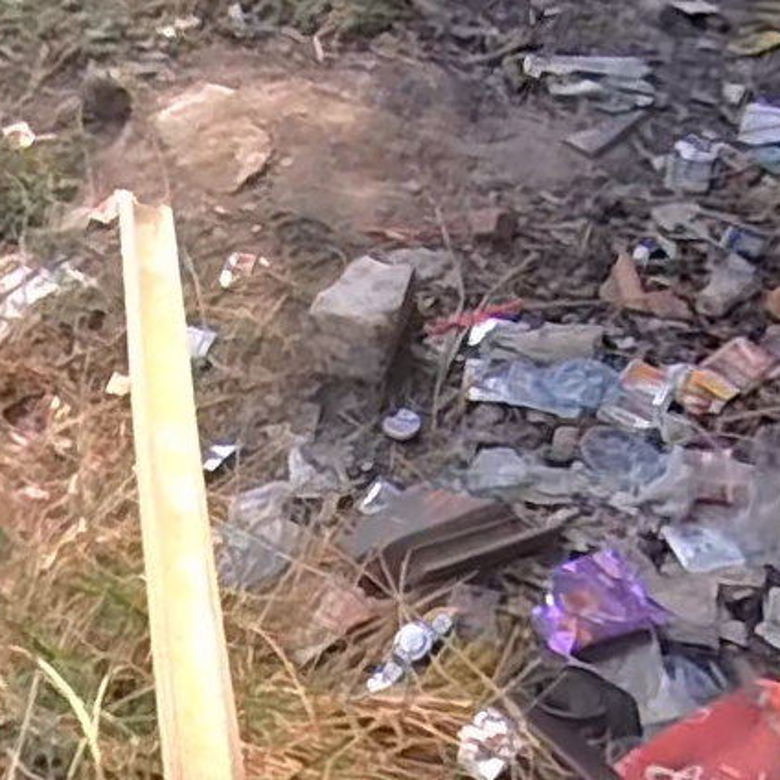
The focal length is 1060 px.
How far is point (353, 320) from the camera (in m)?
1.236
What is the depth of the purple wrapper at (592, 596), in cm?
102.9
